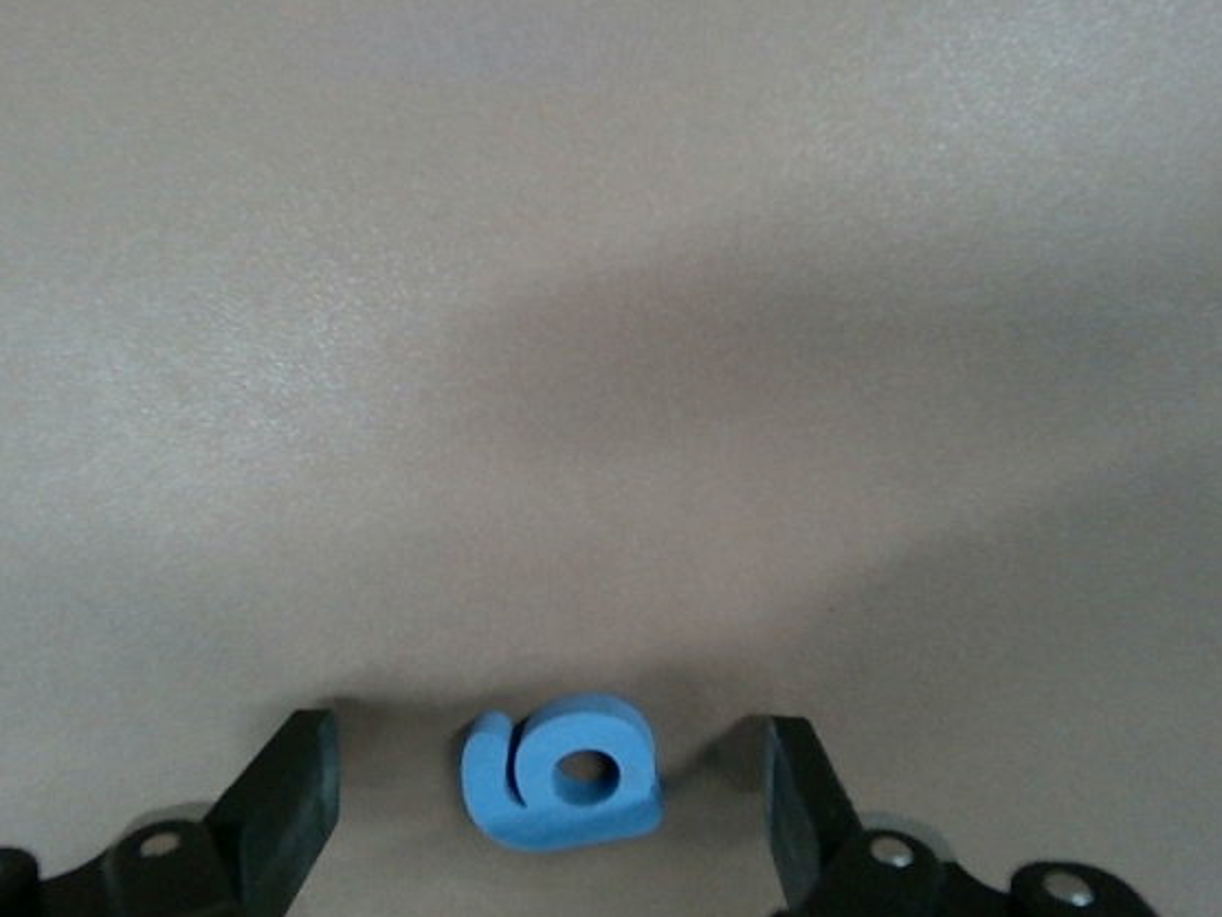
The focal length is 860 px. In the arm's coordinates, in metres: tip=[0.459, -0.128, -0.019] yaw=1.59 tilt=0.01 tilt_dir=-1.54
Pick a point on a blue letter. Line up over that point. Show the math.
Blue letter: at (559, 779)
Spot straight below the gripper: (551, 767)
Offset right in the image ≈ 0.003 m
Offset up in the image ≈ 0.006 m
Image right, in the arm's axes = (cos(yaw), sin(yaw)) = (cos(1.59), sin(1.59)) = (-0.019, 1.000)
Image up, in the arm's axes = (-sin(yaw), cos(yaw)) = (-1.000, -0.019)
Move = offset right × image right + offset up × image up = 0.003 × (-0.019, 1.000) + 0.006 × (-1.000, -0.019) = (-0.006, 0.003) m
New position = tip + move = (0.459, -0.128) + (-0.006, 0.003) = (0.453, -0.125) m
Distance to move = √((-0.006)² + 0.003²) = 0.007 m
Lined up before moving (within 0.02 m)? 0.007 < 0.02, so yes
